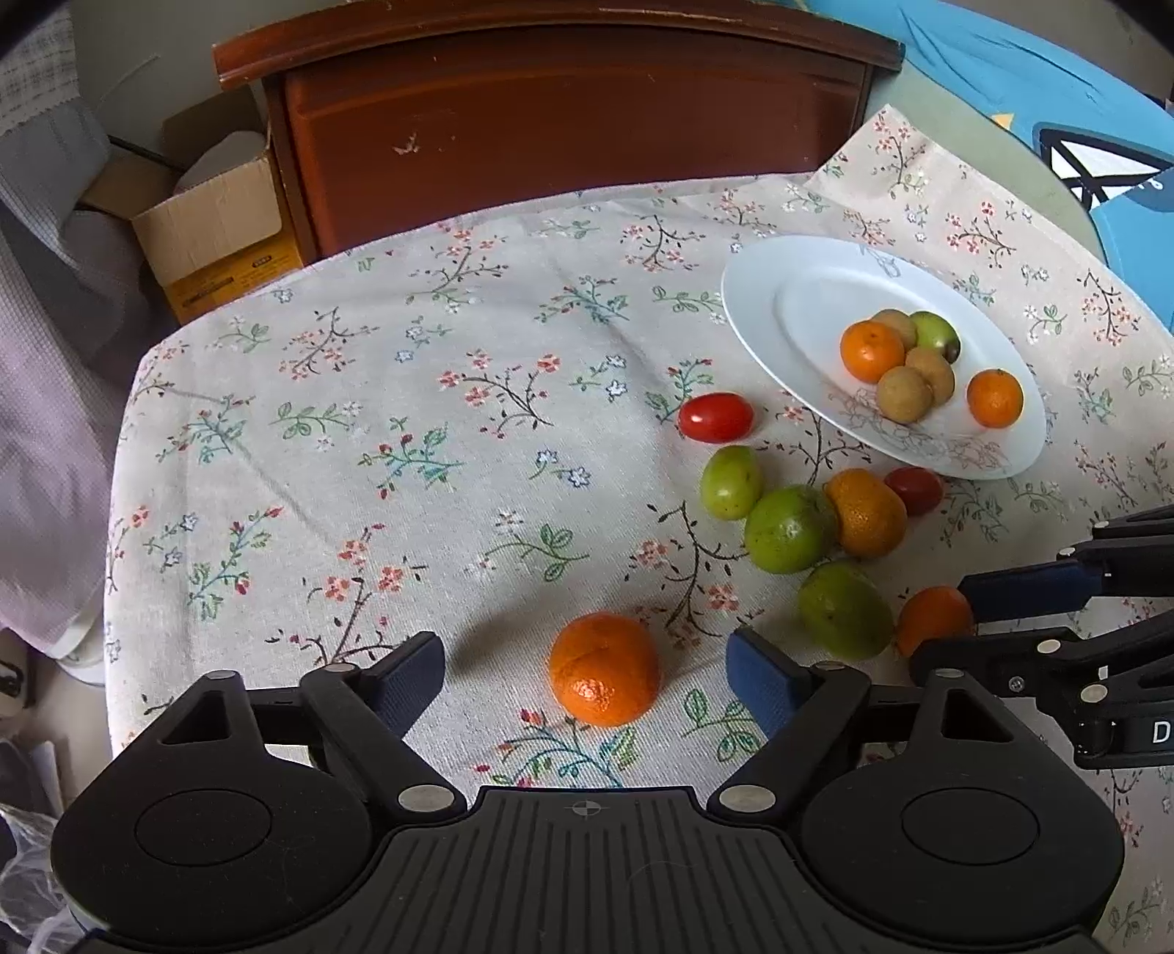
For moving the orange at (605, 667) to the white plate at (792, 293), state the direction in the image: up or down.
up
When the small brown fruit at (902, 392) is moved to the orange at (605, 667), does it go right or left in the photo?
left
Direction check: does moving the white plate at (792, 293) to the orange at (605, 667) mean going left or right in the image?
left
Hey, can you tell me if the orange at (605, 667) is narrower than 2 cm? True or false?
false
